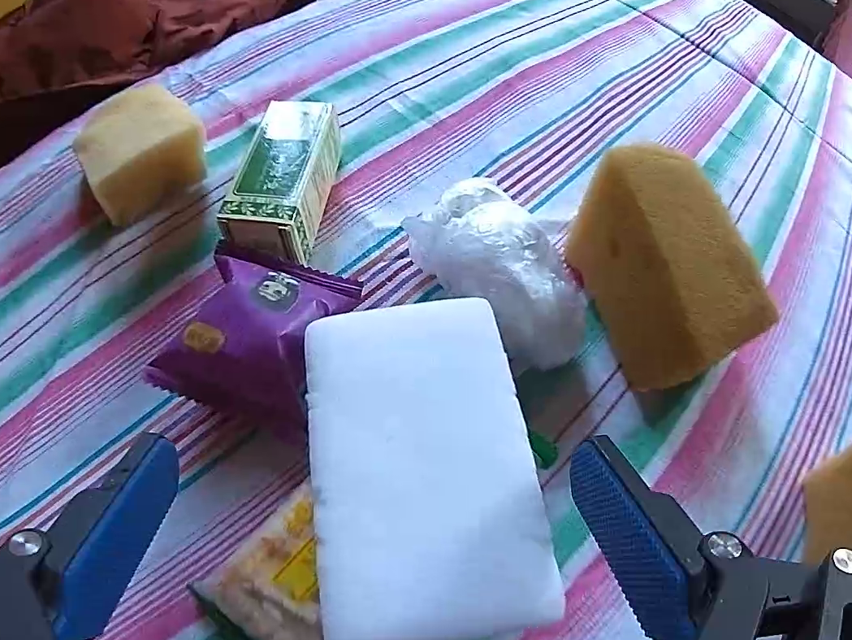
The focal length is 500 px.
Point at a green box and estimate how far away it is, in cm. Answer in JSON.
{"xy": [283, 180], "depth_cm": 18.7}
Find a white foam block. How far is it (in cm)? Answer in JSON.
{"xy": [426, 489], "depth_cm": 11.6}
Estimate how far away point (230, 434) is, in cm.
16.3
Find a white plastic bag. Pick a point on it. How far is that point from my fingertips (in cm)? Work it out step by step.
Where the fingertips would meet: at (371, 423), depth ~ 13.1 cm
White plastic bag: at (499, 262), depth ~ 15.8 cm
Ahead = object depth - fingertip depth = 15.8 - 13.1 = 2.7 cm
Right of the fingertips ~ 4.1 cm
Down from the fingertips ~ -4.5 cm
Straight-line distance = sqrt(ahead**2 + right**2 + down**2) = sqrt(2.7**2 + 4.1**2 + (-4.5)**2) = 6.7 cm
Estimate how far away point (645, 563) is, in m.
0.07
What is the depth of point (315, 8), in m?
0.32
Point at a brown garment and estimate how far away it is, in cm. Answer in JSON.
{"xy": [36, 67], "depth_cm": 30.5}
